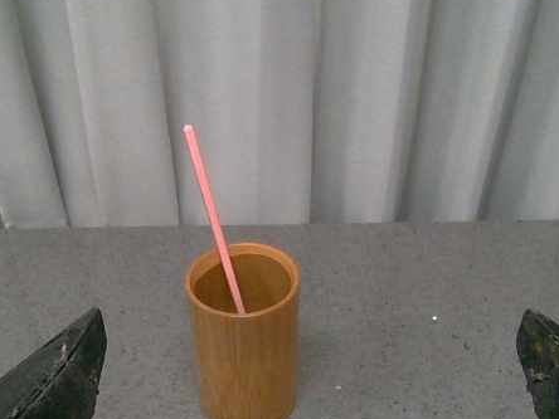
**Question:** The point at (x=487, y=339) — depth? (in centimetres) Leave out the unit.
**Answer:** 47.9

**Question:** Guess how far the point at (x=404, y=346) is from the lens. (in centimetres) Leave out the unit.
**Answer:** 46.8

**Question:** What distance separates the point at (x=487, y=339) from the point at (x=536, y=215)? (in centimetres) Leave out the unit.
**Answer:** 26.3

**Question:** Compare the depth of the point at (x=242, y=11) and the point at (x=536, y=215); which is closer to the camera?
**Answer:** point at (x=242, y=11)

**Question:** what is distance of the point at (x=334, y=194) to the camera
(in centimetres) Leave out the unit.
**Answer:** 66.9

